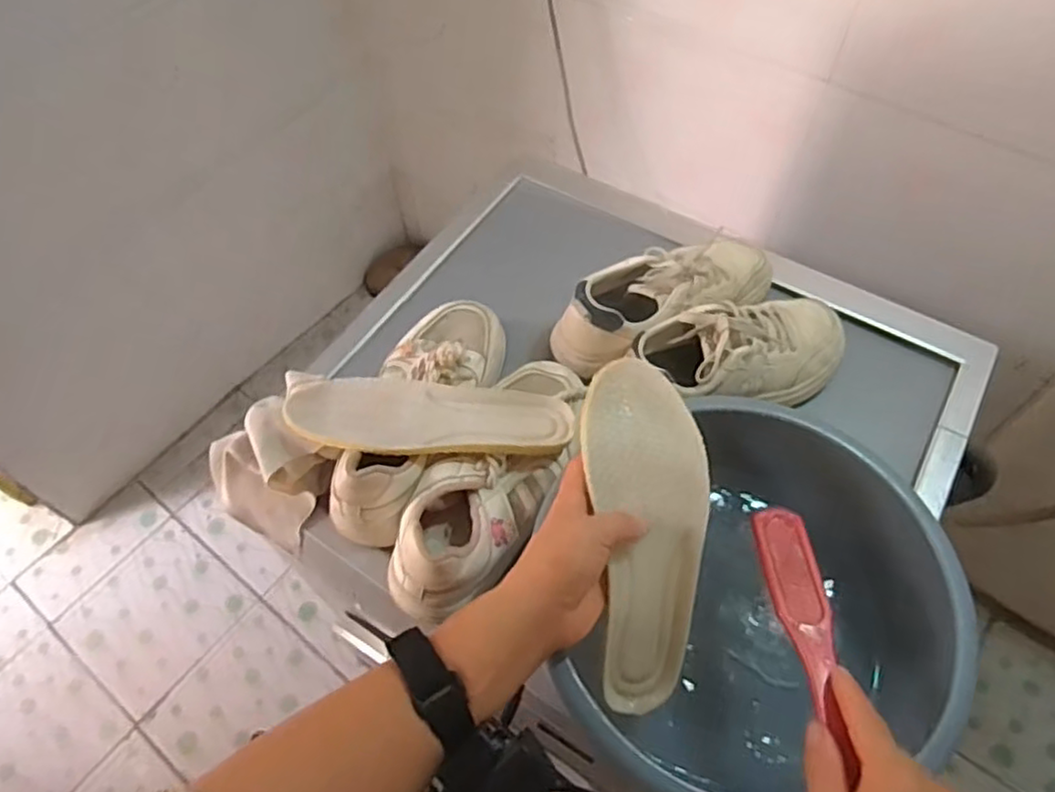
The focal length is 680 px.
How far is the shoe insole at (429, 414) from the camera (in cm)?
58.2
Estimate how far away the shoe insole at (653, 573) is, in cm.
47.4
